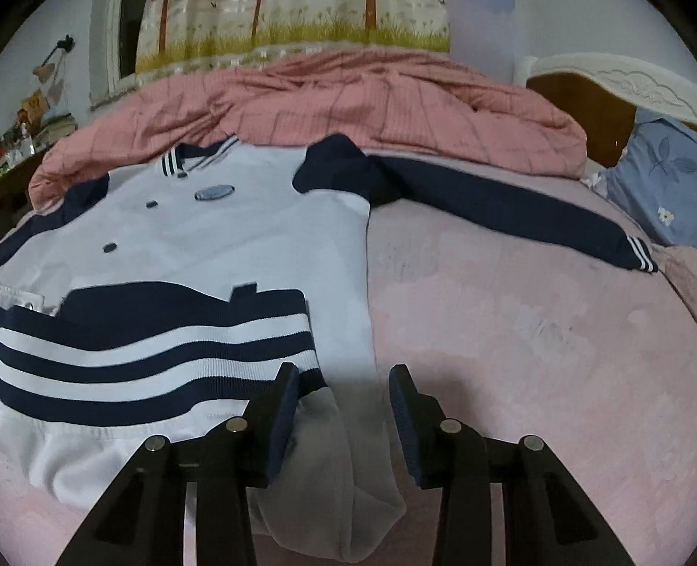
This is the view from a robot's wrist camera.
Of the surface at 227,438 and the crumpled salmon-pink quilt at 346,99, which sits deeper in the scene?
The crumpled salmon-pink quilt at 346,99.
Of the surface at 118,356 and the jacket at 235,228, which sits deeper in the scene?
The jacket at 235,228.
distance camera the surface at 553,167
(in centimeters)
~50.1 cm.
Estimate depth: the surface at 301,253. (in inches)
~8.4 in.
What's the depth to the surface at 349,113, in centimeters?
~50.2 cm.
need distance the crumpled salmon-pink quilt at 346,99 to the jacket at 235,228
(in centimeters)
~41.0 cm.
